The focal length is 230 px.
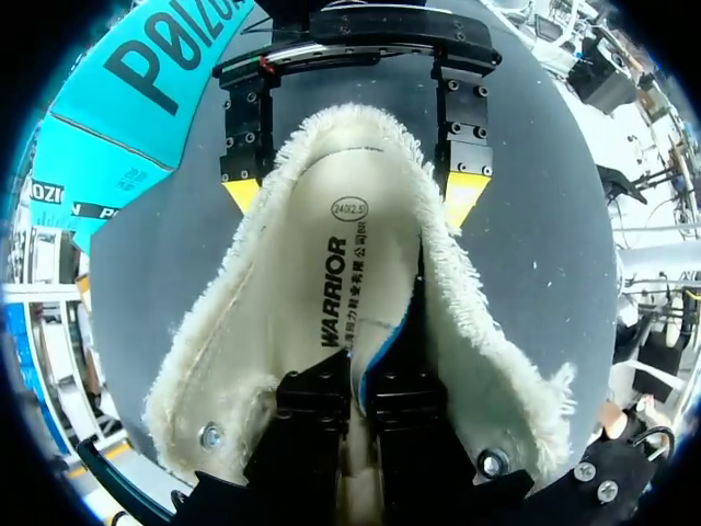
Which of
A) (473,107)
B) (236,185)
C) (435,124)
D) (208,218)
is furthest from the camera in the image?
(208,218)

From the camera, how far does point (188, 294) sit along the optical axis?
146 mm

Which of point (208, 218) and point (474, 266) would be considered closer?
point (474, 266)

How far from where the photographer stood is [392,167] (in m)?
0.10

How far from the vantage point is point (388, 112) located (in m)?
0.13

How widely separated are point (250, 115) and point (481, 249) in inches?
5.60

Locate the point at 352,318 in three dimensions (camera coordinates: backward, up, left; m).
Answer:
(-0.097, -0.021, 0.002)

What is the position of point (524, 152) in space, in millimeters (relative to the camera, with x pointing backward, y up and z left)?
(-116, 82, -118)

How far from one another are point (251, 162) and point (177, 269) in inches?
4.75

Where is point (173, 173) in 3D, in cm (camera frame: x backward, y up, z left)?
(-15.6, 9.1, 17.5)

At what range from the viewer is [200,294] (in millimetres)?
143

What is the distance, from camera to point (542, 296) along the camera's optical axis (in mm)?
112

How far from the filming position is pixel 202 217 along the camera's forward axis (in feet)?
0.48

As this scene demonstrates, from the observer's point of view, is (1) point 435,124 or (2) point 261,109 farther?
(1) point 435,124

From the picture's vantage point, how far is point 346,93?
0.440 feet

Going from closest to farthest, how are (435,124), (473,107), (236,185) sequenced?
(473,107)
(236,185)
(435,124)

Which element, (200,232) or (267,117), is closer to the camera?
(267,117)

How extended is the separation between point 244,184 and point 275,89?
12.1 cm

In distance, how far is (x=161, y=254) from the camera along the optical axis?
0.502 feet

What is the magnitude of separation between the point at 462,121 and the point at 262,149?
3.72 inches

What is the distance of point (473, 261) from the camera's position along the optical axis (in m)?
0.12

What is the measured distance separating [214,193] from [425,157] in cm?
15.2

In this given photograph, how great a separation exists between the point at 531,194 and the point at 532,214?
0.01 m
